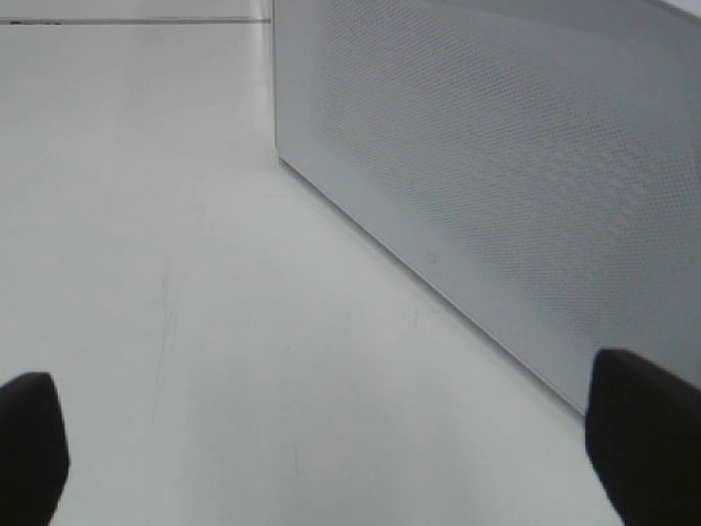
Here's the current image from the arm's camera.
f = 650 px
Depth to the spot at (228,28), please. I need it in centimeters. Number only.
69.7
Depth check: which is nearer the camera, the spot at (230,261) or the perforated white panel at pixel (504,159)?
perforated white panel at pixel (504,159)
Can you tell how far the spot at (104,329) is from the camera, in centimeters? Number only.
43.6
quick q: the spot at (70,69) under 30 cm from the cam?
No.
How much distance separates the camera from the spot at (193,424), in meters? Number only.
0.394
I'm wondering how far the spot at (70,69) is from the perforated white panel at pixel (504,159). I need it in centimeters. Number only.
47.5
